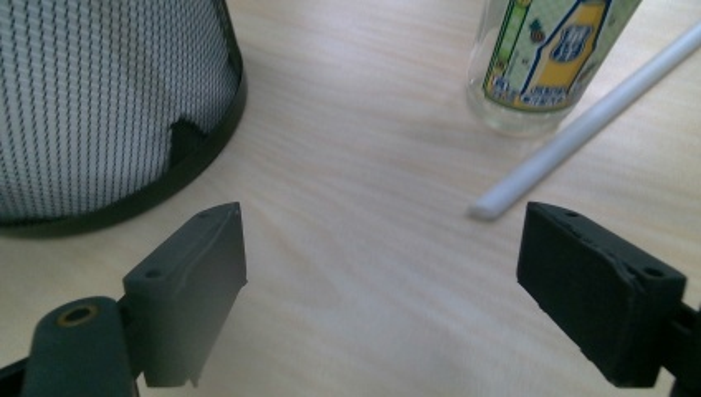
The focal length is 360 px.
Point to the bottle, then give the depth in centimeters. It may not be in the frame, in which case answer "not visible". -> (546, 63), 17.3 centimetres
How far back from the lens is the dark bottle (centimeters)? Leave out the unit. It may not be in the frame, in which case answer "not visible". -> not visible
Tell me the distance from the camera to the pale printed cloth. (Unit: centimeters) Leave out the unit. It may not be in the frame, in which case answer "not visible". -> not visible
